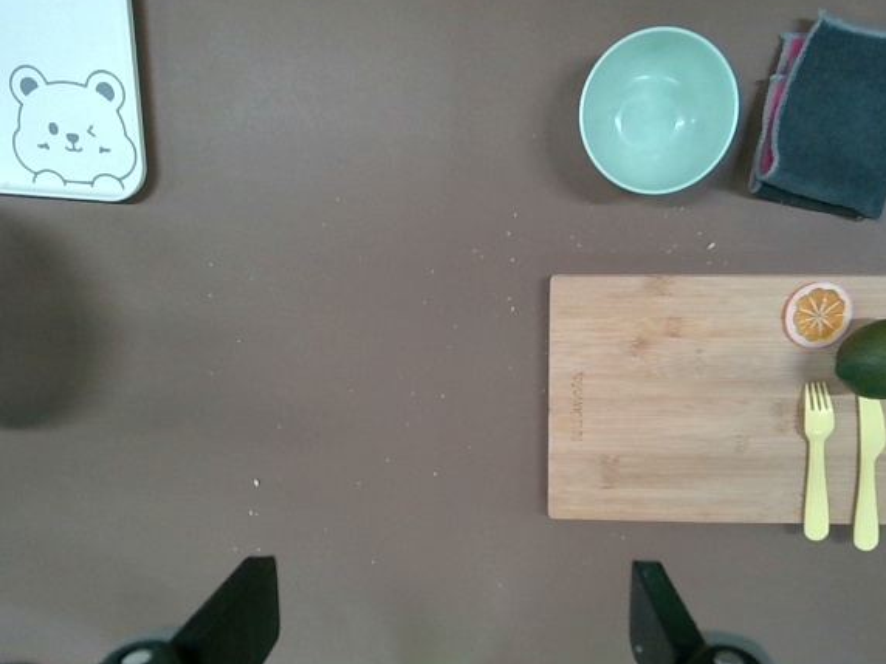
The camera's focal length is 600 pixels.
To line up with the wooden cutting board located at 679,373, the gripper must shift right.
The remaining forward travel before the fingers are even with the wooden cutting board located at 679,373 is 38 cm.
